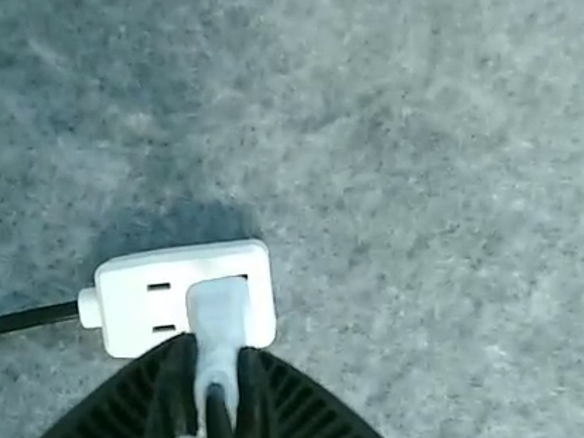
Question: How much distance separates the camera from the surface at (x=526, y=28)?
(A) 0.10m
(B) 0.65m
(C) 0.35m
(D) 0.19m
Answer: (D) 0.19m

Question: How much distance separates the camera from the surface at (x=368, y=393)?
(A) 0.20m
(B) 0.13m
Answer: (A) 0.20m

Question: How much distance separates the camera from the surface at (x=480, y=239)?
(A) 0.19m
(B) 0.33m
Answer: (A) 0.19m

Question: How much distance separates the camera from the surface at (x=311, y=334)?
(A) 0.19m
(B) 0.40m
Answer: (A) 0.19m

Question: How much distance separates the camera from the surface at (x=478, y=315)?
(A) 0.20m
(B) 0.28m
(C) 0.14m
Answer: (A) 0.20m

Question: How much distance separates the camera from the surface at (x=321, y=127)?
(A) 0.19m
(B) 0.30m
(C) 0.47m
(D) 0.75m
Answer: (A) 0.19m

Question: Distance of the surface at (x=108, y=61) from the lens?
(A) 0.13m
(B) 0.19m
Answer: (B) 0.19m

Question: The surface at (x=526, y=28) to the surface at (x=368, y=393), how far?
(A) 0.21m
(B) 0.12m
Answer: (B) 0.12m

